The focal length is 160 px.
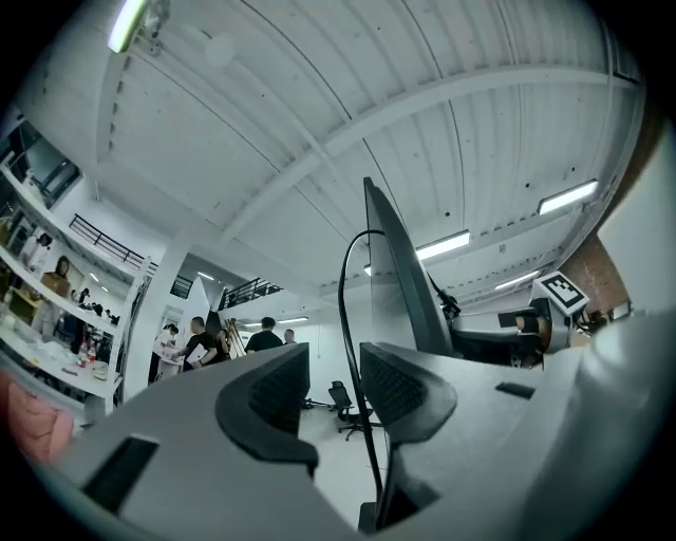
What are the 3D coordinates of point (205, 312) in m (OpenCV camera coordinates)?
(-2.924, 0.955, 2.914)

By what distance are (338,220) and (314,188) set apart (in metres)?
0.46

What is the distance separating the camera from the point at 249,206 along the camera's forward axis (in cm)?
133.3

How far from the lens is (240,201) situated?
1.45 metres

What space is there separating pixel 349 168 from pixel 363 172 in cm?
13.5

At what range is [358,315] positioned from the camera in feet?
12.49

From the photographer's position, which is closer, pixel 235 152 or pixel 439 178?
pixel 235 152

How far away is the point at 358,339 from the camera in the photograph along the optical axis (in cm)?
349.8

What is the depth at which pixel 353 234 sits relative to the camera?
1922 millimetres

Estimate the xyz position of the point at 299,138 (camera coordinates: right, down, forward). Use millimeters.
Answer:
(-282, -996, 999)

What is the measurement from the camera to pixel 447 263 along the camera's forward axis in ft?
8.33

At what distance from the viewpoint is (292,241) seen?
2.03 metres

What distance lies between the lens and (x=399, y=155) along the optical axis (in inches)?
43.40

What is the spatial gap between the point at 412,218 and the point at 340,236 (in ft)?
2.88

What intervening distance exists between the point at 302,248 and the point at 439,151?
74.57 inches

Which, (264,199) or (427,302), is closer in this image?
(427,302)

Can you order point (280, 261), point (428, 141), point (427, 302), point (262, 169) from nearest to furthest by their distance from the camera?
point (427, 302) < point (428, 141) < point (262, 169) < point (280, 261)
